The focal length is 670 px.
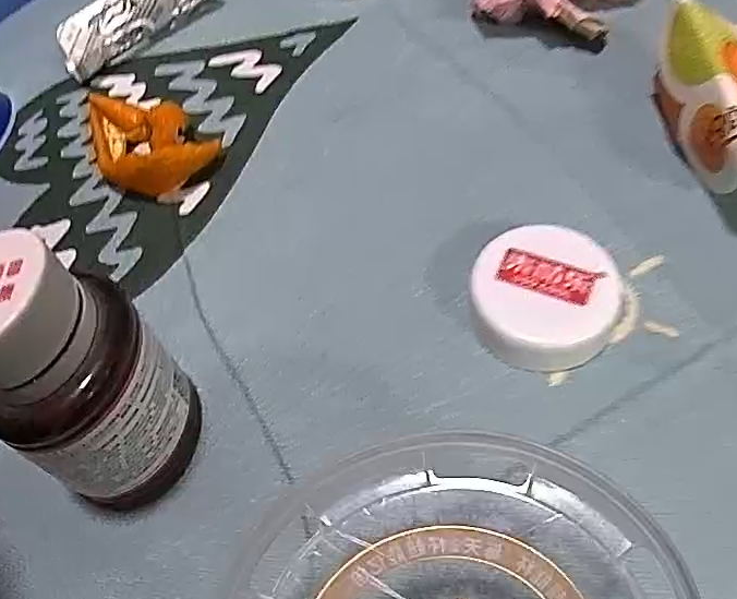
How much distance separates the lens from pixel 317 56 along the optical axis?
247mm

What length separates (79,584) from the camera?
15.1 cm

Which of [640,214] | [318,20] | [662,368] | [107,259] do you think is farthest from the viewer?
[318,20]

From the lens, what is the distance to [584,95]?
216 mm

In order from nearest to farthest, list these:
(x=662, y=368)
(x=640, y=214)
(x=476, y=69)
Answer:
(x=662, y=368) < (x=640, y=214) < (x=476, y=69)

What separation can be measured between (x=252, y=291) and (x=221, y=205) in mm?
38

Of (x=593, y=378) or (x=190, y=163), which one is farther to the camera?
(x=190, y=163)

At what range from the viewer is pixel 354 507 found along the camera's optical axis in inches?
4.65

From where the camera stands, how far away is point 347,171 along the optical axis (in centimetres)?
21.0

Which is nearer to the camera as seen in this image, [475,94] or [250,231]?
[250,231]

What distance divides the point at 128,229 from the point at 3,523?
10.0 centimetres

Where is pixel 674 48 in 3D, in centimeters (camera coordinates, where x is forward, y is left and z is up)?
(19.6, -9.6, 8.8)

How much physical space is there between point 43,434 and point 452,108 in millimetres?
161

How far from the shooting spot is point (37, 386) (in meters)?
0.122

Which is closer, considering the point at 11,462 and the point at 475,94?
the point at 11,462

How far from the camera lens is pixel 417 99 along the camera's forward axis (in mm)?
224

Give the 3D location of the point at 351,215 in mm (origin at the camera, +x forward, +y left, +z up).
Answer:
(199, 5, 25)

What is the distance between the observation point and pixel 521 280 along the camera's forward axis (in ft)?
0.544

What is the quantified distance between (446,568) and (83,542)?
10.3 cm

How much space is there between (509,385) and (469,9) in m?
0.168

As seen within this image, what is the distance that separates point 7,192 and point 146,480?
154mm

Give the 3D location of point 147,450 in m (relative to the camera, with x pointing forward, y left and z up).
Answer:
(0.148, 0.052, -0.033)

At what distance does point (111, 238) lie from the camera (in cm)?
21.2
